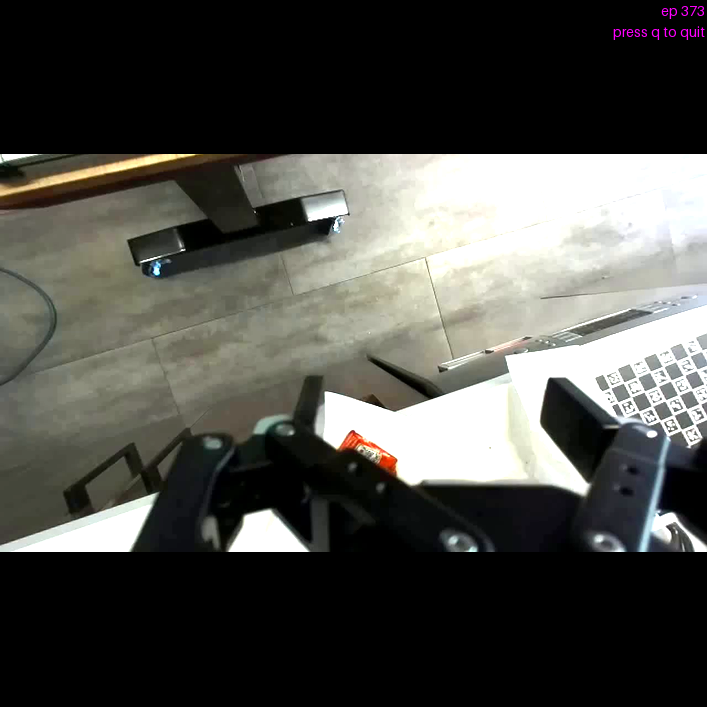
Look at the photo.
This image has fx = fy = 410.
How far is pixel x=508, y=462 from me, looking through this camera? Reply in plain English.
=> Somewhere near 52 cm.
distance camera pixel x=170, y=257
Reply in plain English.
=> 110 cm or so.
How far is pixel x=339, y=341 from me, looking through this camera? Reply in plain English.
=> About 128 cm from the camera.
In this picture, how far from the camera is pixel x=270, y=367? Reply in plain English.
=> I'd say 125 cm.
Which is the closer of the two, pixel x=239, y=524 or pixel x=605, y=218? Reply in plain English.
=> Closer: pixel x=239, y=524
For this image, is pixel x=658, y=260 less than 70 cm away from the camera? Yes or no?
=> No
